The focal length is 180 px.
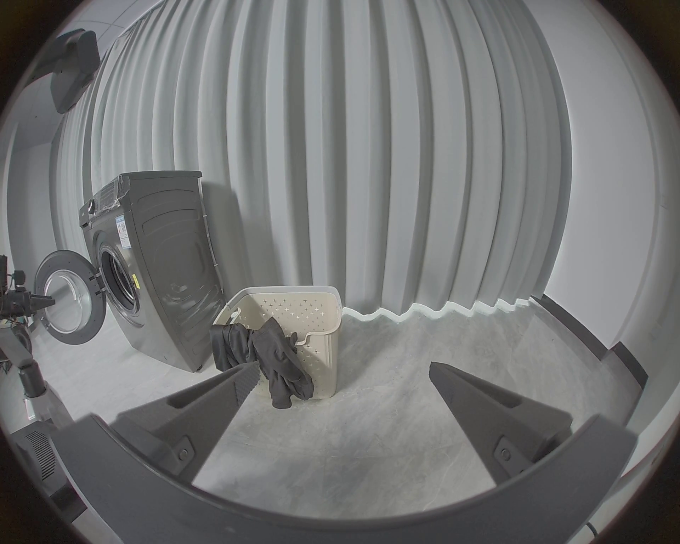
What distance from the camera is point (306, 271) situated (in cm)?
97.5

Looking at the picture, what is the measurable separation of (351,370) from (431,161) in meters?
1.01

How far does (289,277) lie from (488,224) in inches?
42.97

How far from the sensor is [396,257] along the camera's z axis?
91.4 centimetres

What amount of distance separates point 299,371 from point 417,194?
0.81 metres

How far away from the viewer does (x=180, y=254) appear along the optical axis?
0.59 meters

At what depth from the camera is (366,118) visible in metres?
0.64

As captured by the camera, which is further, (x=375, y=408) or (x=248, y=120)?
(x=248, y=120)

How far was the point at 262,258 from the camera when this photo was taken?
0.94 metres

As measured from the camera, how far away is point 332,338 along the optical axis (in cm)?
45.8

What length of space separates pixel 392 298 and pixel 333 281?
35.0cm

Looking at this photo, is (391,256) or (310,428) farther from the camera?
(391,256)

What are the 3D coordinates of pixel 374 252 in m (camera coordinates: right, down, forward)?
(0.166, -0.091, 0.895)

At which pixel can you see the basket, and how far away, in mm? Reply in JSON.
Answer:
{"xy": [312, 312], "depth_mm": 694}

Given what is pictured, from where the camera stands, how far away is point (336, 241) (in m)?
0.89

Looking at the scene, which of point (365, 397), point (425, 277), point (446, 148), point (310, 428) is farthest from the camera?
point (425, 277)

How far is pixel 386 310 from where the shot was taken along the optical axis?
1.07 meters

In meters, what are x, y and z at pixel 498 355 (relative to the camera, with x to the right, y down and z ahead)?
(0.776, 0.415, 0.676)
